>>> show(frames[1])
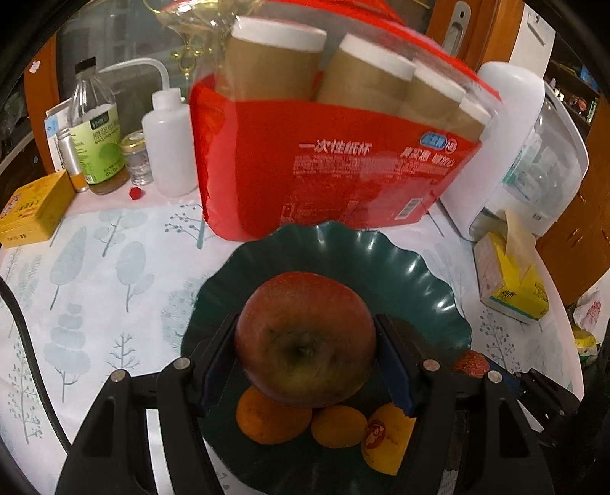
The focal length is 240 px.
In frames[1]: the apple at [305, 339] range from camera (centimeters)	8
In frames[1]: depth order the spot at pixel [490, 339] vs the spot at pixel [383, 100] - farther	spot at pixel [490, 339]
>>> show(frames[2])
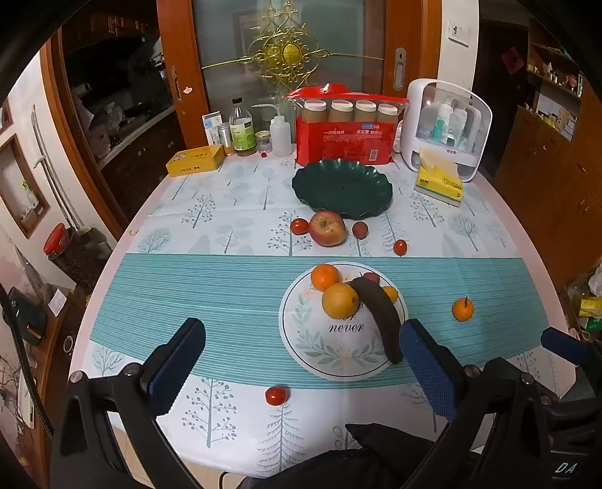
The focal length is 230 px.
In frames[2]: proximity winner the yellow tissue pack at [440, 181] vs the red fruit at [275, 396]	red fruit
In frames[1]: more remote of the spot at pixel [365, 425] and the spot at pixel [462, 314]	spot at pixel [462, 314]
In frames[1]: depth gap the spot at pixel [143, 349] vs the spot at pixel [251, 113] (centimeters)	4
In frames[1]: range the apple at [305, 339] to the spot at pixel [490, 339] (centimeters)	27
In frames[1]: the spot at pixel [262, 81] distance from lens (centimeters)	10
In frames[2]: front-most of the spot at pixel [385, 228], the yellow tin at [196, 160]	spot at pixel [385, 228]
